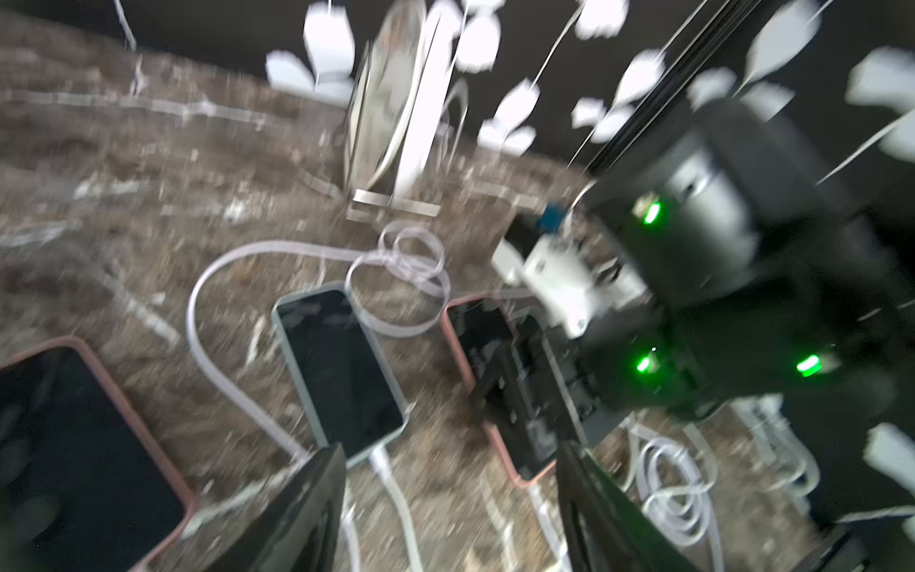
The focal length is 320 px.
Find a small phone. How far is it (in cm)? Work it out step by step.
Pixel: (348, 388)
Opposite edges: (310, 291), (371, 449)
Span in pixels = √((371 − 310)² + (449 − 291)²) = 169 px
Physical span ≈ 14.8 cm
Distance from the camera = focal length × physical span ÷ span in pixels = 320 × 14.8 ÷ 169 = 28.0 cm
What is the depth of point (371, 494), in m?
0.25
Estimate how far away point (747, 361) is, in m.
0.13
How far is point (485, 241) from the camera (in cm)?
48.4
